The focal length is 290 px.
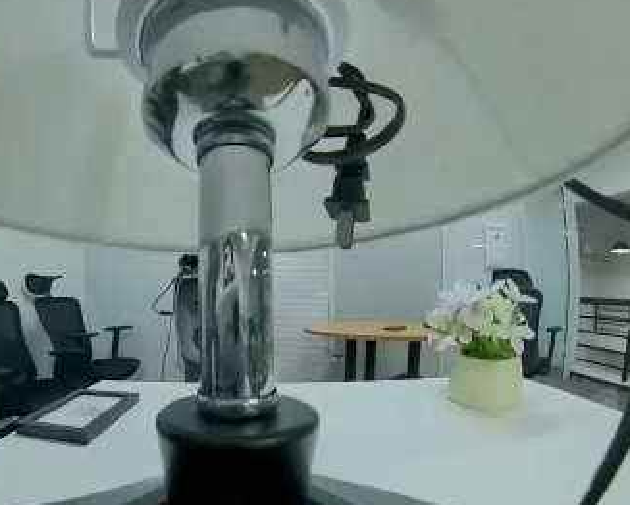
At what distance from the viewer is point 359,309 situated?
8.012 feet

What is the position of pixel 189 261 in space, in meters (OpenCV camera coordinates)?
(-0.650, 0.025, 1.450)

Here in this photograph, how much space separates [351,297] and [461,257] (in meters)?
1.144

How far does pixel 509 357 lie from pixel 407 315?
222.0 cm

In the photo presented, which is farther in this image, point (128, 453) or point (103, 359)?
point (103, 359)

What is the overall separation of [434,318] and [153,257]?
90.57 inches

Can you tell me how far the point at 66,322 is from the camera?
161.6 cm

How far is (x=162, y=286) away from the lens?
2167 millimetres

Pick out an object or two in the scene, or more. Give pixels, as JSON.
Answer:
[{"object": "table lamp", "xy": [236, 301]}]

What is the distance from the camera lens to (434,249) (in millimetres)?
2675

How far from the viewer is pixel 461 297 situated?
17.36 inches

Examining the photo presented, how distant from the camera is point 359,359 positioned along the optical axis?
2.080m

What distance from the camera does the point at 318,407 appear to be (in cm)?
38.0

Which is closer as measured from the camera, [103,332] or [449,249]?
[103,332]

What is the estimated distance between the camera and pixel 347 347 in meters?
1.675

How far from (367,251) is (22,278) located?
270.3 centimetres

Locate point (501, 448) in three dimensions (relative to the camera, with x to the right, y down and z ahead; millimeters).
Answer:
(223, 199, 263)

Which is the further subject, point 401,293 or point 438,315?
point 401,293
